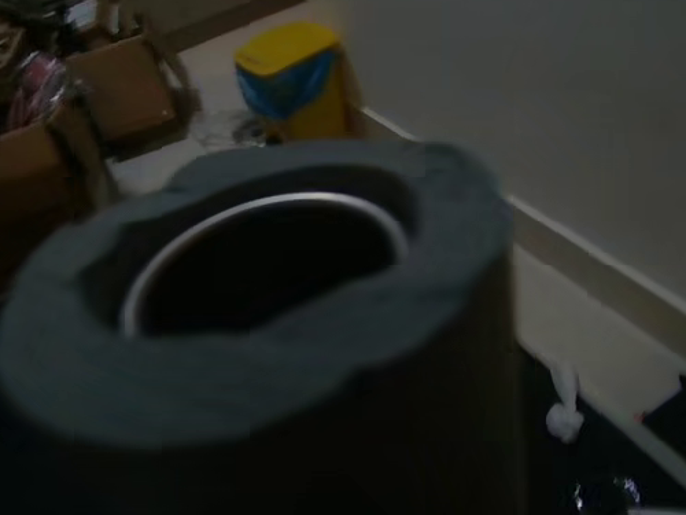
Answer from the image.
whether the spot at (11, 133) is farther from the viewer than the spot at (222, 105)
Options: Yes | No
No

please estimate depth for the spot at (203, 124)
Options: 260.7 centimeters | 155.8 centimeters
155.8 centimeters

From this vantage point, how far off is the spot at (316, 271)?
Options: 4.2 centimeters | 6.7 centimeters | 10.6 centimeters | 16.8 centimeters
10.6 centimeters

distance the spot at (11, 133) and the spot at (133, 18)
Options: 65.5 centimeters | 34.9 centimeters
65.5 centimeters

